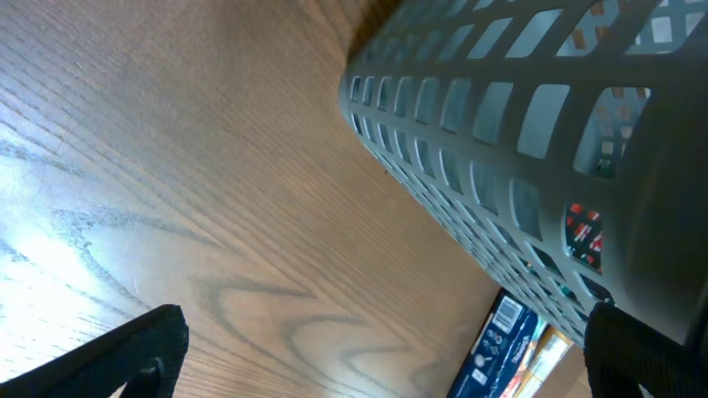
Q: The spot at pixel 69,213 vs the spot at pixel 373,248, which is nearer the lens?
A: The spot at pixel 69,213.
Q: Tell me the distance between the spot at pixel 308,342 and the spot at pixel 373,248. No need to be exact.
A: 123 mm.
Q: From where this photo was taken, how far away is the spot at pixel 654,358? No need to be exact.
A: 66 mm.
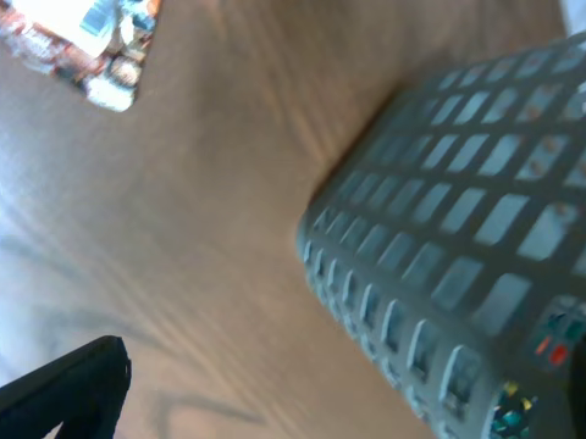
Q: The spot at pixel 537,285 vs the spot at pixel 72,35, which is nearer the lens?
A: The spot at pixel 537,285.
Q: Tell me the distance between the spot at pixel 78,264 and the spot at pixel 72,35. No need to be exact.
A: 144 mm.
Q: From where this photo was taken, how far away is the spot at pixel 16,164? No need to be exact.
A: 249 mm.
